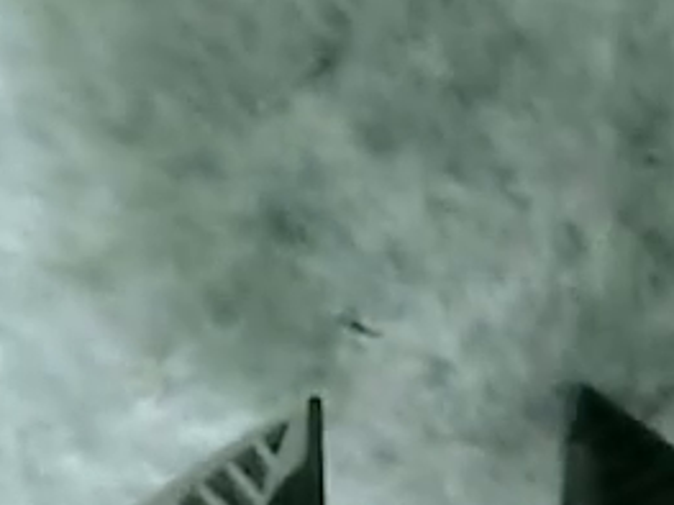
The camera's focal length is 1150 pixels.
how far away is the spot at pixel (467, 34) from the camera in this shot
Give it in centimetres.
10.5 cm

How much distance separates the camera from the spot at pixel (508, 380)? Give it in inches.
4.8 in

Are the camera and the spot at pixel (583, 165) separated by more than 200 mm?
nope

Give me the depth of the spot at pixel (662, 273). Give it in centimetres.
11.5 cm

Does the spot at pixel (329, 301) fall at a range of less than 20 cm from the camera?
yep

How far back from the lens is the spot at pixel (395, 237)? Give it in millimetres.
114 mm

